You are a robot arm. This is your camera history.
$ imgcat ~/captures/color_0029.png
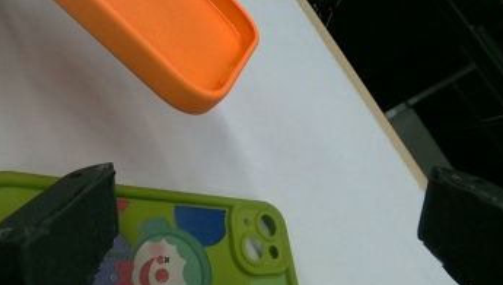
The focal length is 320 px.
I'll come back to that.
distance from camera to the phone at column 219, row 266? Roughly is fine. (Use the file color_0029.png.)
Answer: Close to 147 millimeters.
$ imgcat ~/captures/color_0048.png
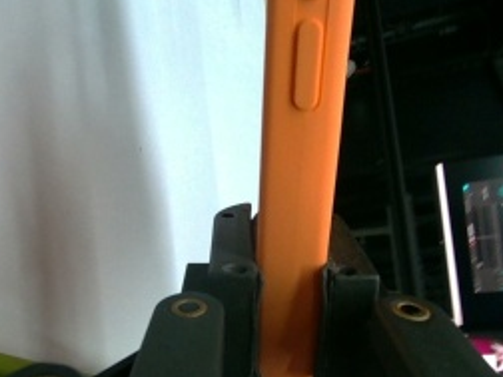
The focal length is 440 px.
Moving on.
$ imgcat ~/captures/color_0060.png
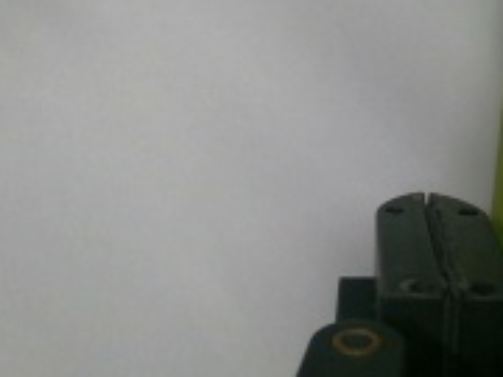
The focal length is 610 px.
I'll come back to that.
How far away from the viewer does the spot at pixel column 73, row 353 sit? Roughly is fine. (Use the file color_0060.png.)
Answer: The depth is 123 millimeters.
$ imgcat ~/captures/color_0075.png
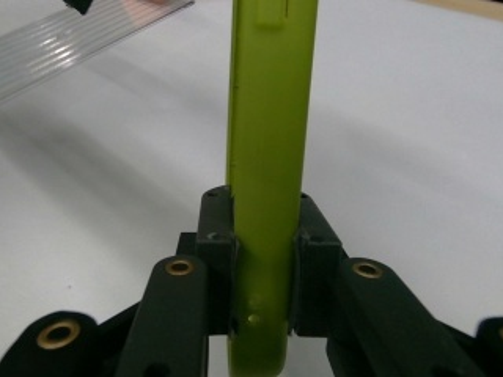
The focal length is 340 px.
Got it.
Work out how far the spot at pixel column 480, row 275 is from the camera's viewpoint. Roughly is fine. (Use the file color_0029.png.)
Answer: Depth: 72 millimeters.
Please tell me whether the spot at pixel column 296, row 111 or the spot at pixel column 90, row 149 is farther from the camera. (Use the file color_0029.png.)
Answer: Farther: the spot at pixel column 296, row 111
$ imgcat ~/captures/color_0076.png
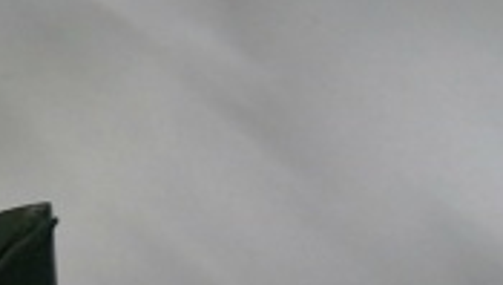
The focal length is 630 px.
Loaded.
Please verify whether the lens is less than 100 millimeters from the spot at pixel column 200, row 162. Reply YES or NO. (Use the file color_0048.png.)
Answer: NO
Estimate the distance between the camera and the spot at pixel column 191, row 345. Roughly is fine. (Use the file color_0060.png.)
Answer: About 117 millimeters from the camera.
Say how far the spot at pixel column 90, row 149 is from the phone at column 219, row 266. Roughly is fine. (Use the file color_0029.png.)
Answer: My estimate is 82 millimeters.
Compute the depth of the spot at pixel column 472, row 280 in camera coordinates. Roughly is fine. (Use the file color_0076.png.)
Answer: The camera is 149 millimeters from the spot at pixel column 472, row 280.
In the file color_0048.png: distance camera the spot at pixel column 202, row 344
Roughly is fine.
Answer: Close to 59 millimeters.
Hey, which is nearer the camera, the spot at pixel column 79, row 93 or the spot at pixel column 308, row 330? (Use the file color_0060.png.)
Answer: The spot at pixel column 308, row 330.
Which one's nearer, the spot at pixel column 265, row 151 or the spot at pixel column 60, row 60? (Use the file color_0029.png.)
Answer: The spot at pixel column 60, row 60 is nearer.
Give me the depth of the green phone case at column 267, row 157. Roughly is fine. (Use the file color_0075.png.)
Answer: I'd estimate 75 millimeters.
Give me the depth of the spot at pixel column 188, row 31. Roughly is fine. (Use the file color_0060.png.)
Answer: About 135 millimeters from the camera.
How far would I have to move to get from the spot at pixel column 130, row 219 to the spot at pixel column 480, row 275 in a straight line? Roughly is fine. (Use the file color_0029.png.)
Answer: Approximately 117 millimeters.
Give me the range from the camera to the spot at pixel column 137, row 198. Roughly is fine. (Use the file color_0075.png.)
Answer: The depth is 177 millimeters.
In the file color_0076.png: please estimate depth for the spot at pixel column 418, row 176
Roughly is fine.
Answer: 169 millimeters.
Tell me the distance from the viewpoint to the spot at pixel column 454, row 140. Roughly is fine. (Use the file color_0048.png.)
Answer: It's about 1637 millimeters away.
